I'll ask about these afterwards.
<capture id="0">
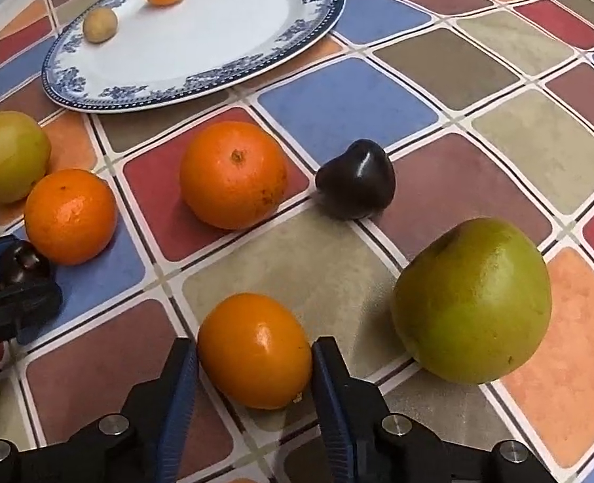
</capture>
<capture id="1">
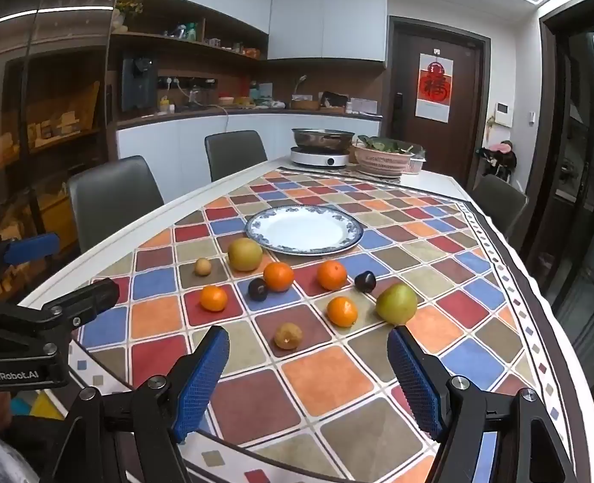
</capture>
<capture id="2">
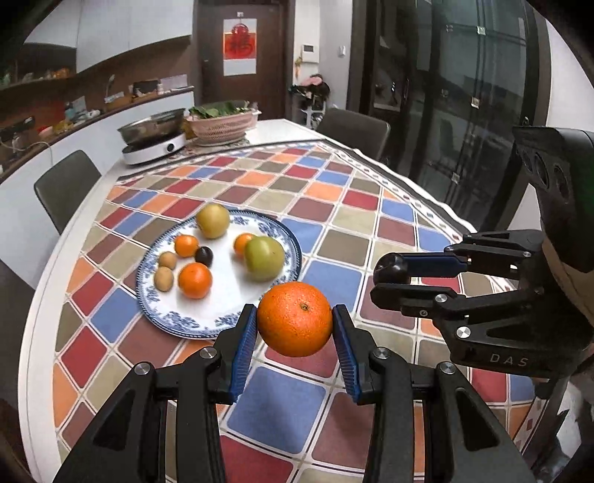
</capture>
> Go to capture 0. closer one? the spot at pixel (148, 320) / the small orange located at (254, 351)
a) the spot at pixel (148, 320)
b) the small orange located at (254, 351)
b)
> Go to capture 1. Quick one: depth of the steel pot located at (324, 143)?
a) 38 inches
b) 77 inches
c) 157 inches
a)
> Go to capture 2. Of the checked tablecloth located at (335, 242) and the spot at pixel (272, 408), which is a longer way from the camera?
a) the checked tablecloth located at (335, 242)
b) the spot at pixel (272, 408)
a)
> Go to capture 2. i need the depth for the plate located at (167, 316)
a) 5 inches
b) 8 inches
b)
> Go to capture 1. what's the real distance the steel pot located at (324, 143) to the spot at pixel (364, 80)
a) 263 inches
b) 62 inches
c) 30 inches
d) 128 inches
b)
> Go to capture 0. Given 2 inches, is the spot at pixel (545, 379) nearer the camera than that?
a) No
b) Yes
a)
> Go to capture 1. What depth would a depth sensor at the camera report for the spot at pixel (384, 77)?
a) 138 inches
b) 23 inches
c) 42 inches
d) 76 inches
d)
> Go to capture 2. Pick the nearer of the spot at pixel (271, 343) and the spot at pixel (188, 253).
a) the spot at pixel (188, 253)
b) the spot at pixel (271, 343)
b)
